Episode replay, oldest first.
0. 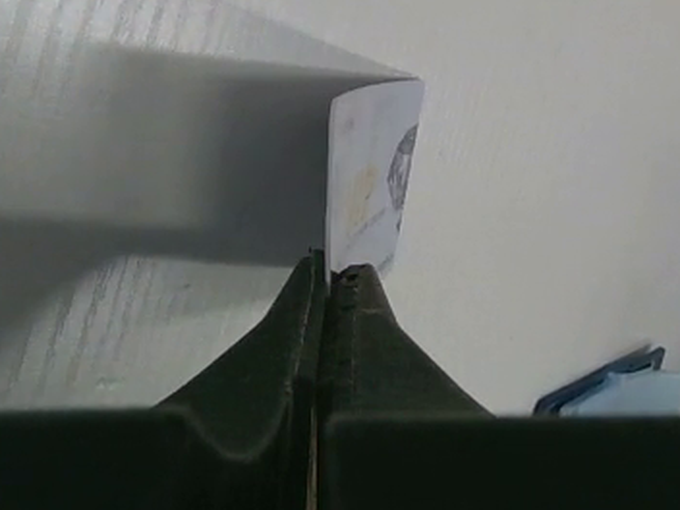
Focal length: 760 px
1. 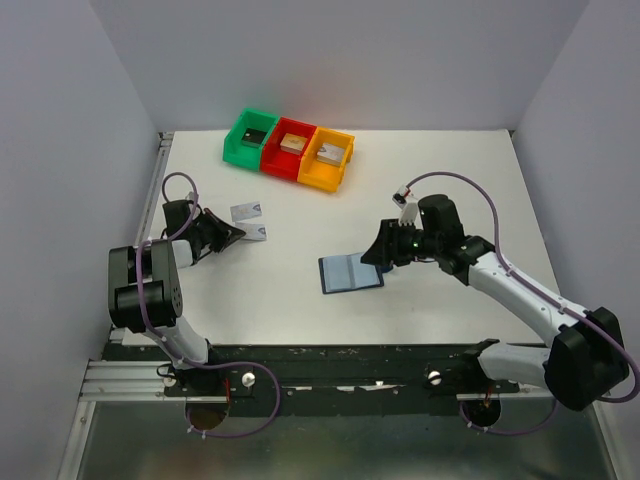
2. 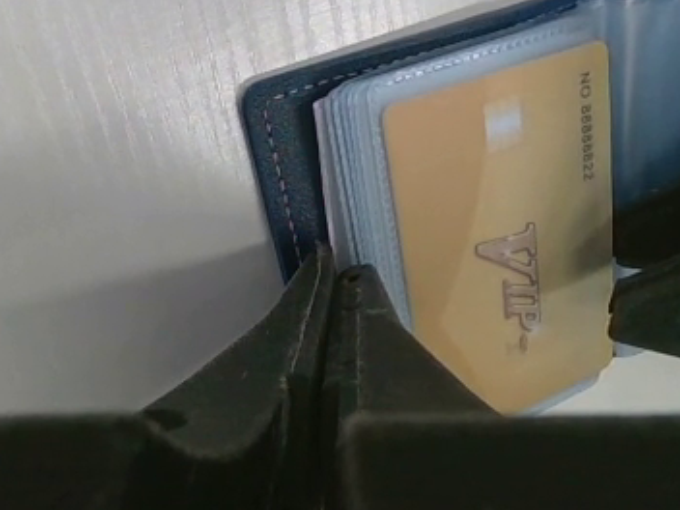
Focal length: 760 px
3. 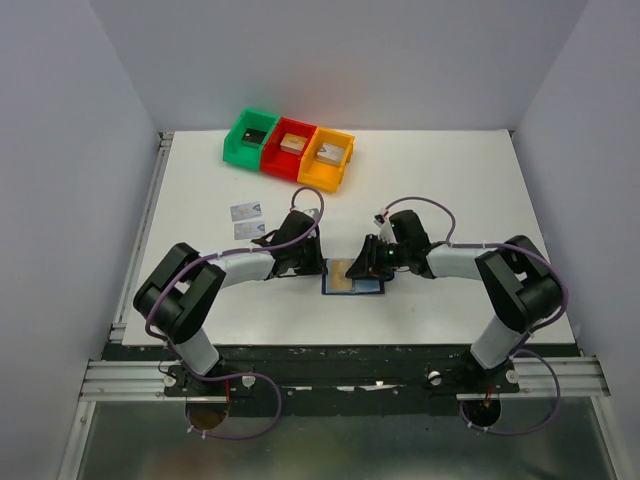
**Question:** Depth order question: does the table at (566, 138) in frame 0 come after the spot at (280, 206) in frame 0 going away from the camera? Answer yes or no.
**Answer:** yes

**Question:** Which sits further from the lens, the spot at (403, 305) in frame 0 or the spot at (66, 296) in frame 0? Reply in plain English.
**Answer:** The spot at (403, 305) in frame 0 lies farther out.

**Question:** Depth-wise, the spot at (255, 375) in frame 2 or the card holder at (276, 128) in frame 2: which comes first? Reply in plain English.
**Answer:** Pretty sure it's the spot at (255, 375) in frame 2.

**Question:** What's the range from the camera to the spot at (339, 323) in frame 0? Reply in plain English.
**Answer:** It's 4.3 inches away.

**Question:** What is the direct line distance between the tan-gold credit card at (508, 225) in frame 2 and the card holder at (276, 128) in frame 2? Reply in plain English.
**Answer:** approx 2.2 inches

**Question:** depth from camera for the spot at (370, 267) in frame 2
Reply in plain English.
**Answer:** It's about 5.5 inches away.

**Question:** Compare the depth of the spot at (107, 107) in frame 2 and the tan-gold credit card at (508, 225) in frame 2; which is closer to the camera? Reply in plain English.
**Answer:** Going with the spot at (107, 107) in frame 2.

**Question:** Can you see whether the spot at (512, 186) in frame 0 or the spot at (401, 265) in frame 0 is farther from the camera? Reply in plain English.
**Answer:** The spot at (512, 186) in frame 0 is further.

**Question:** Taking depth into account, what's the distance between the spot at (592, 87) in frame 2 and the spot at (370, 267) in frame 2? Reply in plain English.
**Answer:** It comes to 2.5 inches.

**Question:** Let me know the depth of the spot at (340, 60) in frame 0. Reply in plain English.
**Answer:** It's 6.7 inches away.

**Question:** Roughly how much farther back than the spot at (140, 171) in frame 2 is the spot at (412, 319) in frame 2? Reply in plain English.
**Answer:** by 1.0 inches

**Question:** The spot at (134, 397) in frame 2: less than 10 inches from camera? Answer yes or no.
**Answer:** yes

